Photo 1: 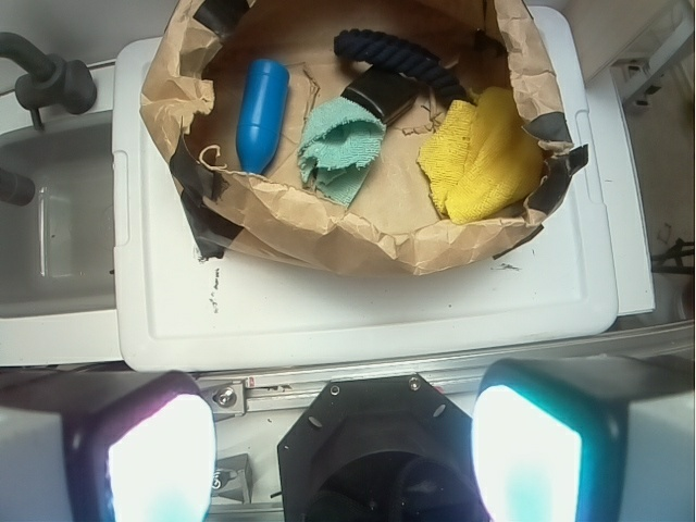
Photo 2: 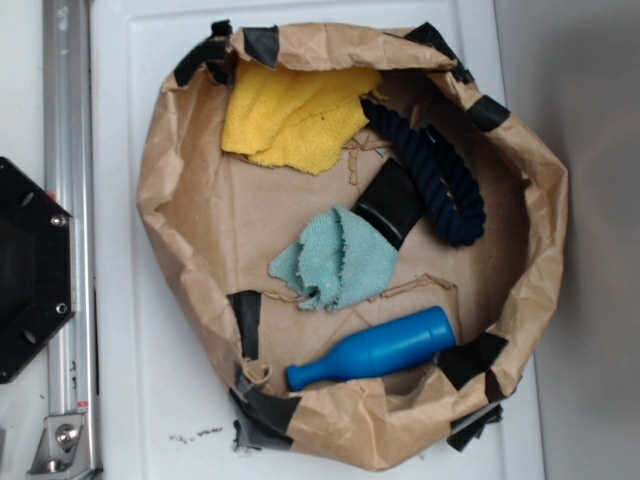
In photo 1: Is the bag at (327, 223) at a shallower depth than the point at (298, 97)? Yes
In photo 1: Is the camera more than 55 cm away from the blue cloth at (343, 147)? No
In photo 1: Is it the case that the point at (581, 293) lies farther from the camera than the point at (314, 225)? Yes
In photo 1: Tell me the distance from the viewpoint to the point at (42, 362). 29.6 cm
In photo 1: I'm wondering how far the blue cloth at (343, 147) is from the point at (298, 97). 7.1 cm
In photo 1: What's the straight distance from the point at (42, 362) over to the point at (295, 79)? 32.9 cm
